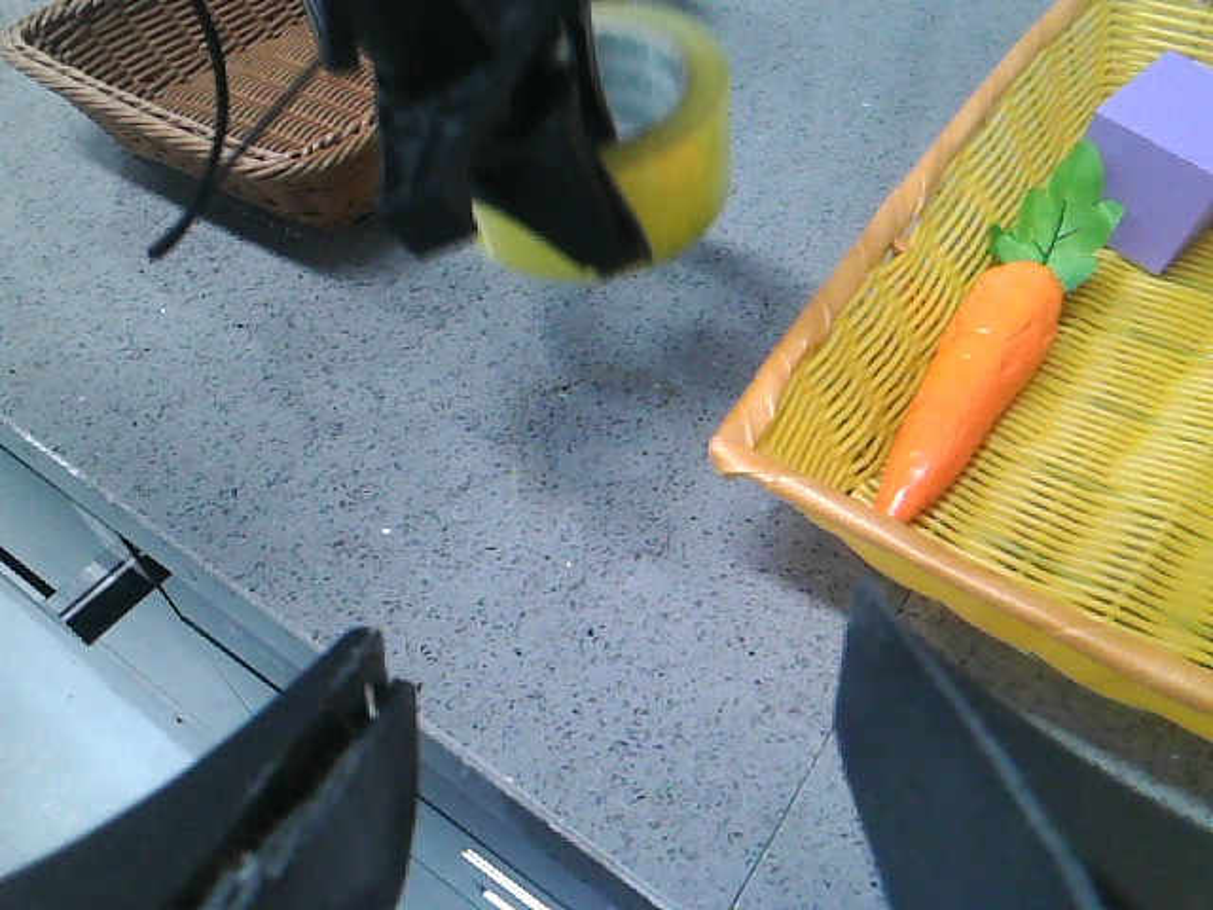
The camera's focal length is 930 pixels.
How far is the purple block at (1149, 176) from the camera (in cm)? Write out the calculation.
Physical span: about 8.8 cm
Endpoints: (1149, 67), (1149, 270)
Span in the image = 270 - 67 = 203 px
Distance = focal length * physical span / span in the image = 930 * 8.8 / 203 = 40.3 cm
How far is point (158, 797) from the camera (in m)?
0.078
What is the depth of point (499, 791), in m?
0.300
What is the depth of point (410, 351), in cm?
42.8
